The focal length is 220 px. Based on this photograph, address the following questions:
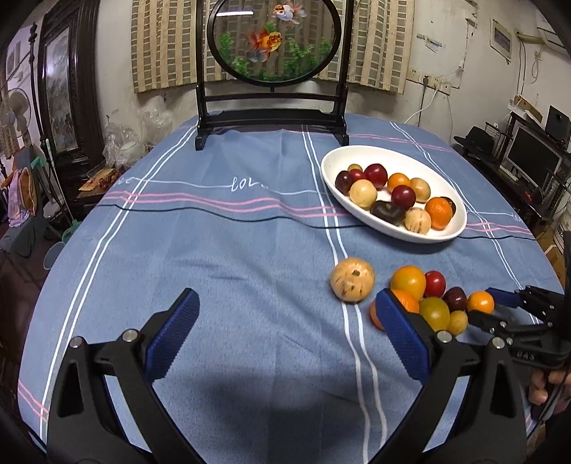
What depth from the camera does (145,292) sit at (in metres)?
0.19

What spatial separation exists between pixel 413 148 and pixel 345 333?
0.51 meters

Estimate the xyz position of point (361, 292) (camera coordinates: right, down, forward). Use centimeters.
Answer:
(6.8, 5.4, 18.6)

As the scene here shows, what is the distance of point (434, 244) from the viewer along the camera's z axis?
0.846ft

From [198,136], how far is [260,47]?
249 millimetres

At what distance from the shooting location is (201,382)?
13.8 cm

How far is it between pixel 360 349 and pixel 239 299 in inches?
4.69

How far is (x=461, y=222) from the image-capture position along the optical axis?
0.25 m

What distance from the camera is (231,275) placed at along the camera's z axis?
212mm

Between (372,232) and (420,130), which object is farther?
(420,130)

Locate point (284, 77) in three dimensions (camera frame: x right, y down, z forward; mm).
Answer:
(-4, -356, 422)

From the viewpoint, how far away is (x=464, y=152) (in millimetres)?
971

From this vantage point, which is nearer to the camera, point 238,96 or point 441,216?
point 441,216

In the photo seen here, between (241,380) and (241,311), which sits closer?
(241,380)

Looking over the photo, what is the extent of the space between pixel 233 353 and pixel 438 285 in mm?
208

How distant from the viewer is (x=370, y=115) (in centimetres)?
105.0

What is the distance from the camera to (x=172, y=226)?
25.6 cm

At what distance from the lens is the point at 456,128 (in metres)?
1.01

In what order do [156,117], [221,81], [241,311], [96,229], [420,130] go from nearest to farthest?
1. [241,311]
2. [96,229]
3. [420,130]
4. [221,81]
5. [156,117]

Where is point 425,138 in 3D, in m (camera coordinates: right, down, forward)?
(0.444, -0.294, 0.553)

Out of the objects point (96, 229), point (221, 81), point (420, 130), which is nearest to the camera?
point (96, 229)

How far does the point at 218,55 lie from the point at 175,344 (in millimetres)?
530

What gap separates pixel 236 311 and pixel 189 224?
0.13 meters
